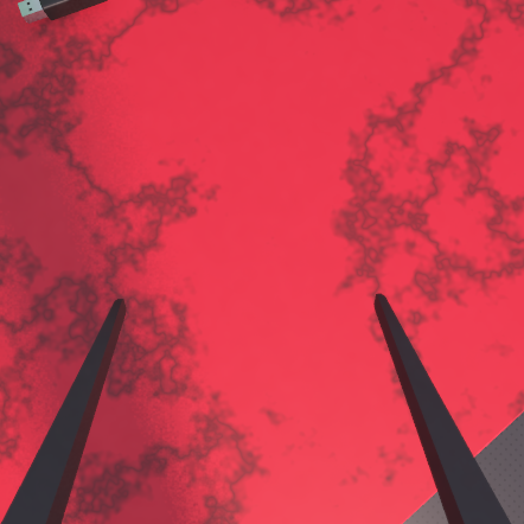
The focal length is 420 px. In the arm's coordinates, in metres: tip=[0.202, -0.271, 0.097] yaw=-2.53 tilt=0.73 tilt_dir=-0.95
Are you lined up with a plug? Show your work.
Plug: pixel (52, 8)
Where the gripper would land, going straight down: (252, 301)
Error right in the image ≈ -0.105 m
Error up in the image ≈ 0.160 m
Image right, in the arm's axes = (cos(yaw), sin(yaw)) = (cos(-2.53), sin(-2.53)) = (-0.819, -0.574)
Image up, in the arm's axes = (-sin(yaw), cos(yaw)) = (0.574, -0.819)
Move = error right · image right + error up · image up = -0.105 · (-0.819, -0.574) + 0.160 · (0.574, -0.819) = (0.178, -0.071) m
New position = tip + move = (0.202, -0.271) + (0.178, -0.071) = (0.380, -0.342) m
Length of the move = √(0.178² + (-0.071)²) = 0.192 m
Lined up (within 0.02 m)? 0.192 ≥ 0.02, so no
